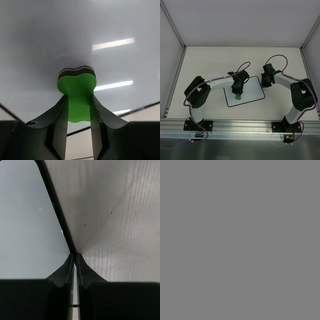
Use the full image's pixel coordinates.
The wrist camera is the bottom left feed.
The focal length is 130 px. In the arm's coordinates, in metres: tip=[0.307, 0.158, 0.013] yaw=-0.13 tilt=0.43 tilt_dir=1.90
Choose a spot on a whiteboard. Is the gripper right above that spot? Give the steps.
Whiteboard: pixel (9, 220)
Spot straight below the gripper: (76, 254)
Error right in the image ~ -0.078 m
Error up in the image ~ 0.038 m
Image right, in the arm's axes = (cos(yaw), sin(yaw)) = (cos(-0.13), sin(-0.13)) = (0.992, -0.130)
Image up, in the arm's axes = (-sin(yaw), cos(yaw)) = (0.130, 0.992)
Move = error right * image right + error up * image up = -0.078 * (0.992, -0.130) + 0.038 * (0.130, 0.992) = (-0.072, 0.048) m
New position = tip + move = (0.307, 0.158) + (-0.072, 0.048) = (0.235, 0.206) m
Length of the move = sqrt((-0.072)**2 + 0.048**2) = 0.087 m
Lined up (within 0.02 m)? 0.087 >= 0.02, so no
